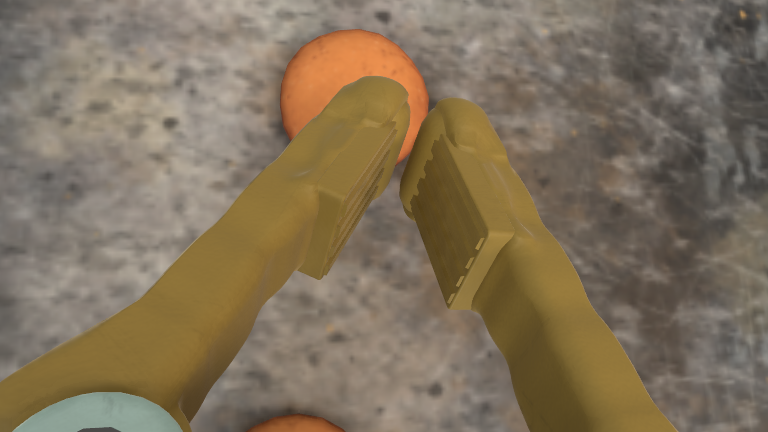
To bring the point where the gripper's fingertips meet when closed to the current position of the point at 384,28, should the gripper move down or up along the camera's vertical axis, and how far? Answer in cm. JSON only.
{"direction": "up", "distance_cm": 4.4}

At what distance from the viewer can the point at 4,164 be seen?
0.164 metres

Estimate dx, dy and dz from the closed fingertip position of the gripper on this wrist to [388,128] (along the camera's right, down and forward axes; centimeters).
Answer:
(-0.4, 0.0, -1.9)

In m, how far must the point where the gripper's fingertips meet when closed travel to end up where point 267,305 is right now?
0.069

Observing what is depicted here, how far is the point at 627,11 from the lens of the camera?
0.208m

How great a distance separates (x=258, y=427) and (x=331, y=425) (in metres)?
0.020

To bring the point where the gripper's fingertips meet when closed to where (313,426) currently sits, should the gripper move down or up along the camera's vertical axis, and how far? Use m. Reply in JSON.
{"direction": "down", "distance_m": 0.077}

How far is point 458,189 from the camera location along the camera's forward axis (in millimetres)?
109

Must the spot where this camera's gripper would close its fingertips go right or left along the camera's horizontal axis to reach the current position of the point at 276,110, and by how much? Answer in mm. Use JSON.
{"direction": "left", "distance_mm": 39}

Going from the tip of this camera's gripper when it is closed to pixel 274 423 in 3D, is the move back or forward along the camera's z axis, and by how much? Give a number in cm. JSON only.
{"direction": "forward", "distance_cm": 2.5}

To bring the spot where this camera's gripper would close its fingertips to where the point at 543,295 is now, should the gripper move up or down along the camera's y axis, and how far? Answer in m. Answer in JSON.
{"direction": "down", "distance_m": 0.031}

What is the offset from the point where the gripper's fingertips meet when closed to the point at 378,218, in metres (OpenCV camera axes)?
(-0.007, 0.019, 0.046)

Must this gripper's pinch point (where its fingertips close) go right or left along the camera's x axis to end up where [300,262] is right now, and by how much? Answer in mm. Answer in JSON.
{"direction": "left", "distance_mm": 20}

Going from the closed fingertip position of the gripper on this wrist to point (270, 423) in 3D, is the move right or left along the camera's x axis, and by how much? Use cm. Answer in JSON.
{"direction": "left", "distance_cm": 3.7}

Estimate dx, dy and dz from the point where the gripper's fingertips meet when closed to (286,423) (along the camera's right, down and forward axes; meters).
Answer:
(-0.032, 0.076, 0.025)

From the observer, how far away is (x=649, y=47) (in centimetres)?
20.7

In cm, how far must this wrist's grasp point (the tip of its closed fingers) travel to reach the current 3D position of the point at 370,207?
4.9

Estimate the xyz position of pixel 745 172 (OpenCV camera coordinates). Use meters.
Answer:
(0.130, -0.016, 0.206)
